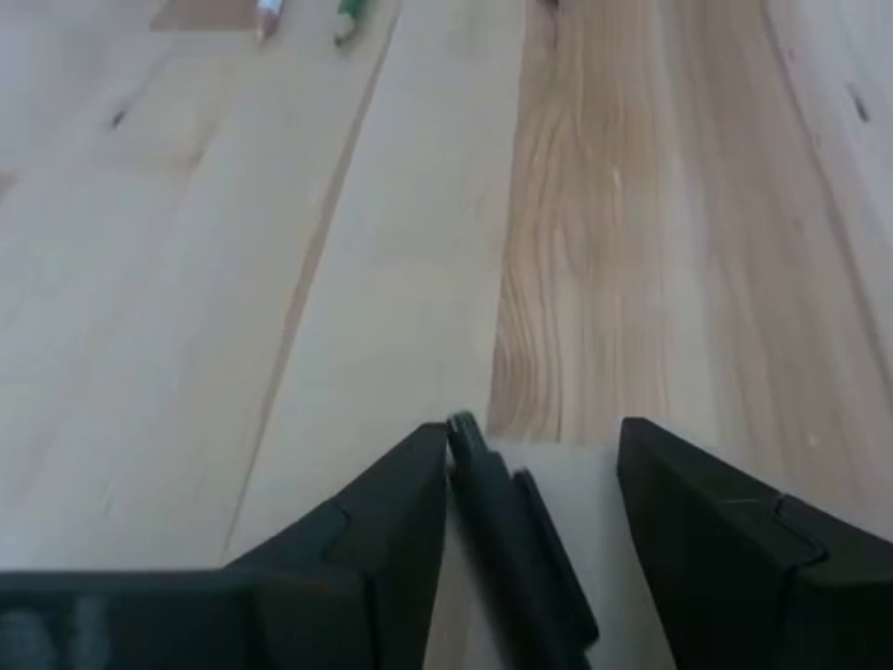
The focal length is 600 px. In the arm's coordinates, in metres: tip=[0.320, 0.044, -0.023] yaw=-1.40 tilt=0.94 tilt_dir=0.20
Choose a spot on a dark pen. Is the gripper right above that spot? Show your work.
Dark pen: at (505, 512)
Spot straight below the gripper: (536, 446)
Gap right in the image ≈ -0.006 m
Gap up in the image ≈ -0.014 m
Image right, in the arm's axes = (cos(yaw), sin(yaw)) = (cos(-1.40), sin(-1.40)) = (0.170, -0.985)
Image up, in the arm's axes = (-sin(yaw), cos(yaw)) = (0.985, 0.170)
Move = gap right × image right + gap up × image up = -0.006 × (0.170, -0.985) + (-0.014) × (0.985, 0.170) = (-0.015, 0.004) m
New position = tip + move = (0.320, 0.044) + (-0.015, 0.004) = (0.305, 0.048) m
Length of the move = √((-0.015)² + 0.004²) = 0.016 m
Lined up (within 0.02 m)? 0.016 < 0.02, so yes
